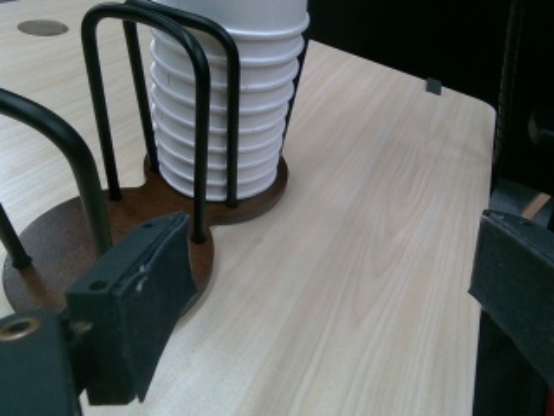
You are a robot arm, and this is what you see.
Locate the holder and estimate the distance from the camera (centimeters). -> (59, 252), 21.1 cm
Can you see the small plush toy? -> No
